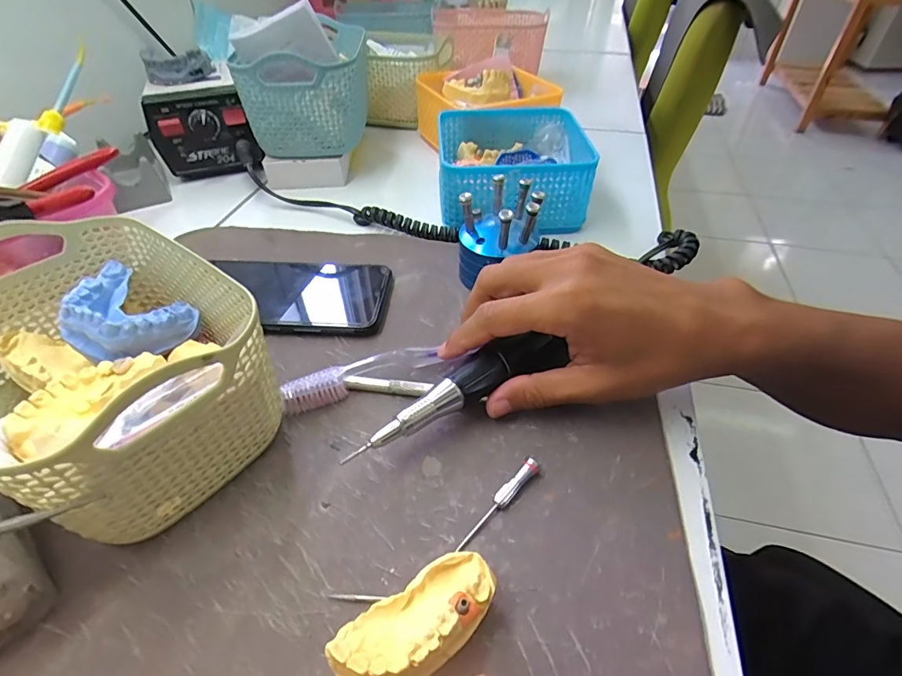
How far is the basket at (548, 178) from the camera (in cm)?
43.2
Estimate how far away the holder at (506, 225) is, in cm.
34.2
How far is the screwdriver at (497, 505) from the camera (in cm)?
22.6
